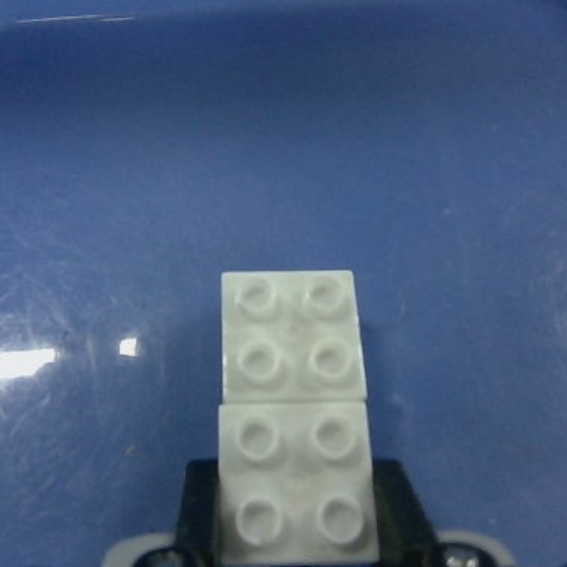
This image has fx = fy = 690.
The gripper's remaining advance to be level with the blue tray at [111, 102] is 6.8 cm.
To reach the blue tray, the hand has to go left.
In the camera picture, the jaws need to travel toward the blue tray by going up.
